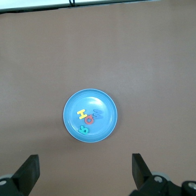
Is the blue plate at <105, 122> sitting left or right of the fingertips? right
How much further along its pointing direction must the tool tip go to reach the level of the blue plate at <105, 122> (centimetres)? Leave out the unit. 42.3
